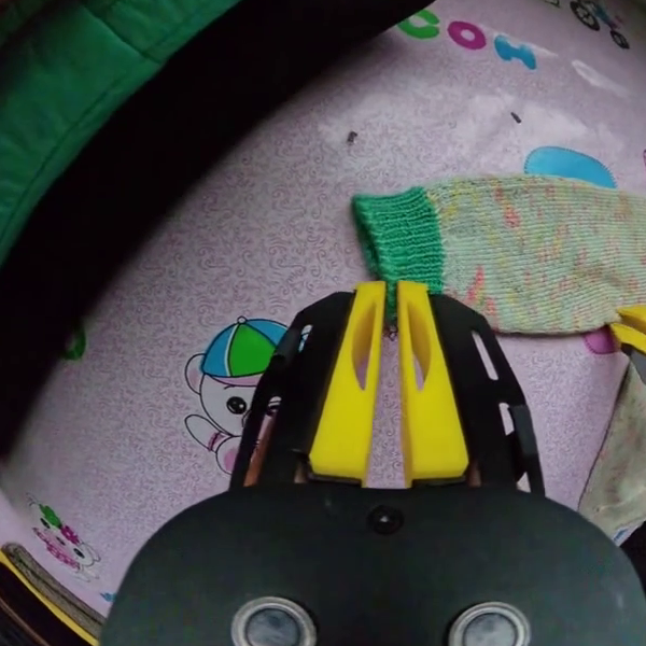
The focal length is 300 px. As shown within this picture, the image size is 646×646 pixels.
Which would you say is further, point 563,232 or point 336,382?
point 563,232

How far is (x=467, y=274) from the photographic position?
17.5 centimetres

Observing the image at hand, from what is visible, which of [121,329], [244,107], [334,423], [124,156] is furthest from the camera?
[121,329]

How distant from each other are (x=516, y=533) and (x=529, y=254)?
0.194 m

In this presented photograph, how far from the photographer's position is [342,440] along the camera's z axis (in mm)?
70

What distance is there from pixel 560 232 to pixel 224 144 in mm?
249

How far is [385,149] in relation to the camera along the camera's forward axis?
17.4 centimetres

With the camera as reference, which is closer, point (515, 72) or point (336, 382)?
point (336, 382)

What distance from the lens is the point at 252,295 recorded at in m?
0.187

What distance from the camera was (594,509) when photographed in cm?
21.1

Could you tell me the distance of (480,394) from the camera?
7.4 centimetres

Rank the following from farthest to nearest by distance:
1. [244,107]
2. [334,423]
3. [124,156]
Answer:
[244,107] → [124,156] → [334,423]

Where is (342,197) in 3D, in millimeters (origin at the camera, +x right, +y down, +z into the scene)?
(11, -78, 179)

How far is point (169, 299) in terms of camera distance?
188 mm

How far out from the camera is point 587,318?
181 millimetres

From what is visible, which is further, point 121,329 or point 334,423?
point 121,329

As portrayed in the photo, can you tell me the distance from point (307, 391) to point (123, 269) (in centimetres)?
17.8

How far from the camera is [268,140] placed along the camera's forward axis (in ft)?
0.572

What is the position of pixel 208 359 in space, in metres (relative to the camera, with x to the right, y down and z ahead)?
(-0.075, 0.024, 0.192)

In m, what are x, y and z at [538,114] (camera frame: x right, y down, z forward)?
(0.172, -0.170, 0.167)

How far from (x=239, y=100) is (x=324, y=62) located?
6.6 centimetres

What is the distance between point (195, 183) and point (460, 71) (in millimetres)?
214

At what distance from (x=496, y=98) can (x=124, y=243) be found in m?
0.294
